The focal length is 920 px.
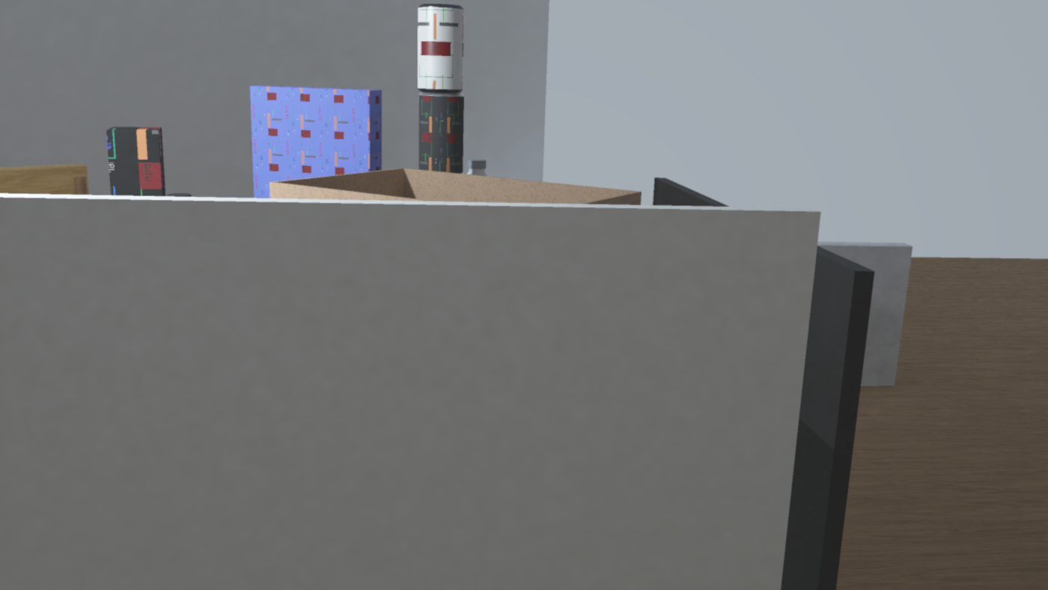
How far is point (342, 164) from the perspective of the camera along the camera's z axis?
1387 mm

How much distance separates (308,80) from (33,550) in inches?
187.49

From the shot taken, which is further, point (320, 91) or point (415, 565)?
point (320, 91)

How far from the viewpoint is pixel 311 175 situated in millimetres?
1400

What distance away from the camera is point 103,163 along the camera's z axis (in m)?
4.476

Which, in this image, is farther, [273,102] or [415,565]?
[273,102]

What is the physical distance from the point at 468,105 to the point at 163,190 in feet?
16.462

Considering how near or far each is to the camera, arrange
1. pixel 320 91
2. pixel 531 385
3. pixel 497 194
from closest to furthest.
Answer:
pixel 531 385, pixel 497 194, pixel 320 91

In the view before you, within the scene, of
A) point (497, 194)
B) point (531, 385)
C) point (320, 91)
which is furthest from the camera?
point (320, 91)

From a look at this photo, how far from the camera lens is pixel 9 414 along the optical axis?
756 millimetres

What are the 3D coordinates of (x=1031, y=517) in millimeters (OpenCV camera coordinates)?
(1347, 591, 2451)

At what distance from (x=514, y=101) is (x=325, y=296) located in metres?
5.958

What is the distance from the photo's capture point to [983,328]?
438.8 cm

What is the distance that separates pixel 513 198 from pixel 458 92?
0.672 ft

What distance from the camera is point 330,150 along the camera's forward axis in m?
1.385

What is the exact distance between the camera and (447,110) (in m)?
1.336

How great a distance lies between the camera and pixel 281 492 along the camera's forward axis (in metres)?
0.795

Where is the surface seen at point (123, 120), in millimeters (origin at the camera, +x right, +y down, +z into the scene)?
(-1953, -853, 4512)

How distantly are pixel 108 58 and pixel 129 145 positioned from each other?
11.664 ft

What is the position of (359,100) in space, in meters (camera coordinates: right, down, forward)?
(-0.242, -0.286, 1.360)

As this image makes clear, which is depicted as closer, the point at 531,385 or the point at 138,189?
the point at 531,385

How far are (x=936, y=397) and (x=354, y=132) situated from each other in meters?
2.739

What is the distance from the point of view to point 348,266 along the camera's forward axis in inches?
29.74
